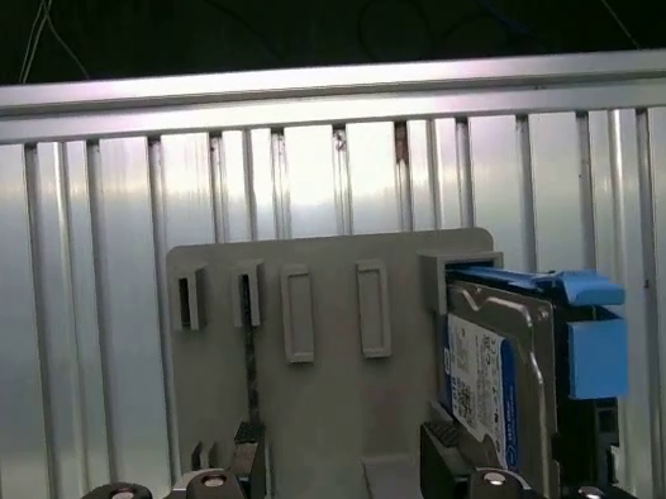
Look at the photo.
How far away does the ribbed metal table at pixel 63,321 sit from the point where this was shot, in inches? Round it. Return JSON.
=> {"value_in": 12}
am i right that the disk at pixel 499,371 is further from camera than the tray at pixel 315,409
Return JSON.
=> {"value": false}
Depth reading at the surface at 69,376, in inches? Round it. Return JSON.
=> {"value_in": 12}
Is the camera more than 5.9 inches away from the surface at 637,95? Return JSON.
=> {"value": true}
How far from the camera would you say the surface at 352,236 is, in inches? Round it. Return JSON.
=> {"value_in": 13}
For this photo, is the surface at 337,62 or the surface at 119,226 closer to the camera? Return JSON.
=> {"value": "surface at 119,226"}
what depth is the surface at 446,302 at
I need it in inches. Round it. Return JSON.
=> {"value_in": 11}
